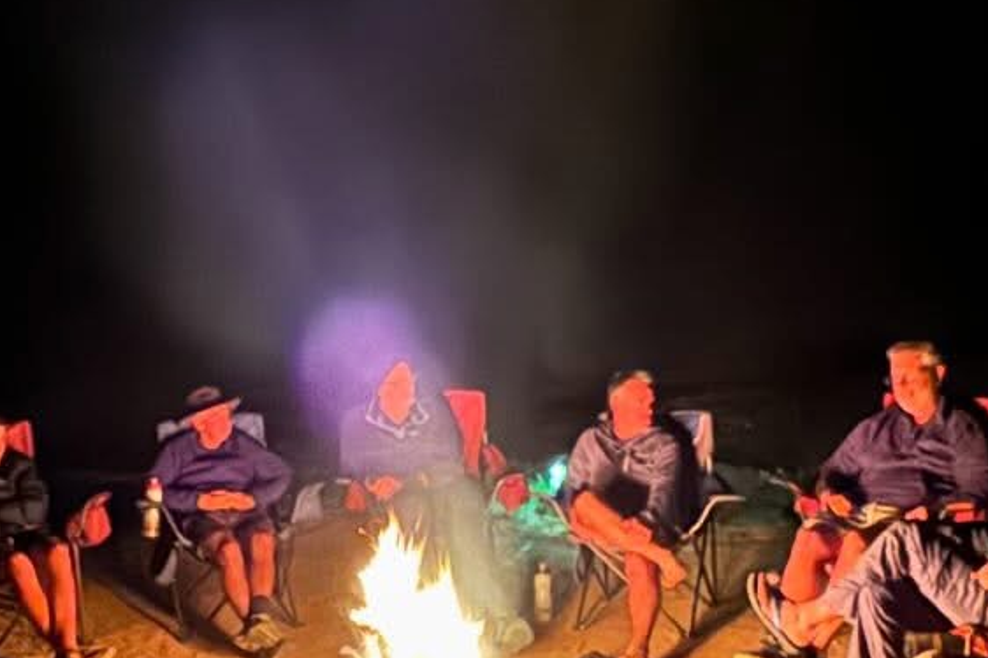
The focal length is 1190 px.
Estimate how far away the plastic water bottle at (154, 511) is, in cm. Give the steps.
Edge pixels: (153, 476), (152, 539)
Physical span ~ 33.3 cm
Apparent span = sqrt((153 - 152)**2 + (539 - 476)**2) = 63 px
Distance from the camera = focal length * physical span / apparent span = 1190 * 33.3 / 63 = 629.0 cm
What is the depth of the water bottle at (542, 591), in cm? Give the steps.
Edge pixels: (542, 563), (544, 626)
Physical span ~ 35.0 cm
Apparent span = sqrt((544 - 542)**2 + (626 - 563)**2) = 63 px
Distance from the camera = focal length * physical span / apparent span = 1190 * 35.0 / 63 = 661.1 cm
